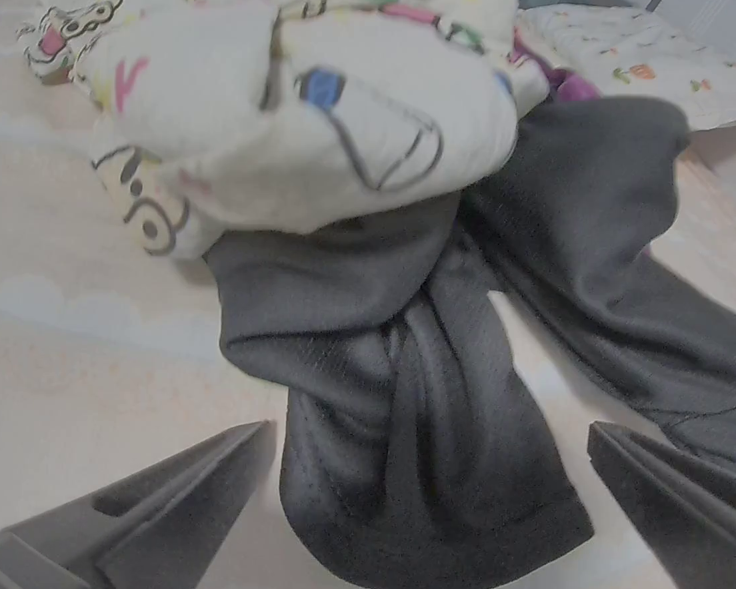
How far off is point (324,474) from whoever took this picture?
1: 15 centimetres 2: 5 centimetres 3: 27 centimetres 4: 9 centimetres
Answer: 4
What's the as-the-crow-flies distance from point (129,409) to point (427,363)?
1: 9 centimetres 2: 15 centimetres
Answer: 1
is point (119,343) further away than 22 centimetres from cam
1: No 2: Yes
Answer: 1
